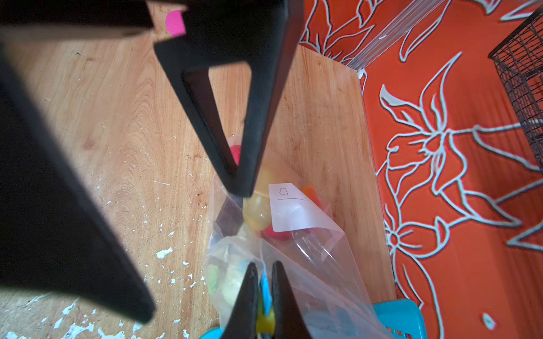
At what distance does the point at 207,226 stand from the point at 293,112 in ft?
0.97

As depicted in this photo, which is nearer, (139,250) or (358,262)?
(139,250)

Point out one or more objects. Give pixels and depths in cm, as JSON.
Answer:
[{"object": "zipper", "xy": [265, 286], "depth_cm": 8.6}, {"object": "small yellow slider", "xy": [264, 321], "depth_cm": 7.7}]

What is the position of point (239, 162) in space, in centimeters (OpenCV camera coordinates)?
(-1.3, -0.1, 9.4)

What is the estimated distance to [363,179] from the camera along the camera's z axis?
484 millimetres

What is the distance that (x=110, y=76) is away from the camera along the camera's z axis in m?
0.30

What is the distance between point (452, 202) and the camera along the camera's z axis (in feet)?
1.26

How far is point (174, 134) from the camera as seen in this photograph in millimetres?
318

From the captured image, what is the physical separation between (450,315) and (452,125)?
0.35 meters

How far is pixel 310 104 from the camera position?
47.8 centimetres

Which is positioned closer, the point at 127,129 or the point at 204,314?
the point at 204,314

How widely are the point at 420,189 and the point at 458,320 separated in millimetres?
233

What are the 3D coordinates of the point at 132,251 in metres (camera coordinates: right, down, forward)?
(-0.177, 0.110, 0.255)

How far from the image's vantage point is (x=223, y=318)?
0.569ft

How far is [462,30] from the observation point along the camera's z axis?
40.7cm

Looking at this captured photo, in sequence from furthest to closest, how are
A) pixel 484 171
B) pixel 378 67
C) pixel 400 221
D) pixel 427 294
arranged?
1. pixel 378 67
2. pixel 400 221
3. pixel 427 294
4. pixel 484 171

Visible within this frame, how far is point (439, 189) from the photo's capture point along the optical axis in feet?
1.33

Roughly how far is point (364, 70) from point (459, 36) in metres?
0.23
